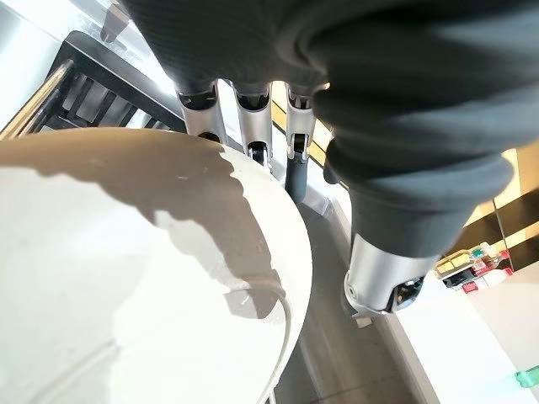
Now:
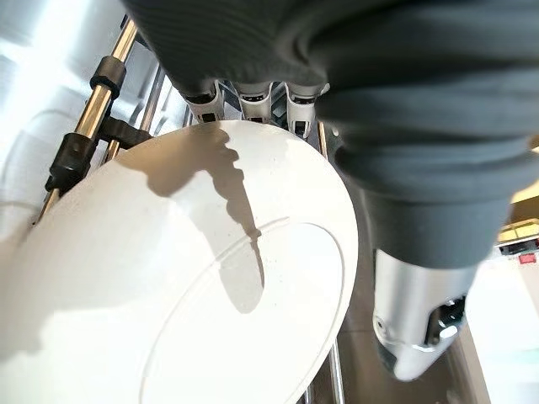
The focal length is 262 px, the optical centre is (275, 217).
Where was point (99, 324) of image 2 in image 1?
out of view
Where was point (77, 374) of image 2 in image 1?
out of view
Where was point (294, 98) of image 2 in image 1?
on the gripper
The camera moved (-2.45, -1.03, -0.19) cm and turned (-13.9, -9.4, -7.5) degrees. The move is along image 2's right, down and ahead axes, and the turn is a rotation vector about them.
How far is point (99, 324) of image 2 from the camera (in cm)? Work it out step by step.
Match in image 1: out of view, so can't triangulate
Depth by eye ≈ 7.8 cm
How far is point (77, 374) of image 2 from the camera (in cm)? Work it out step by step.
Match in image 1: out of view, so can't triangulate
Depth by eye ≈ 7.5 cm
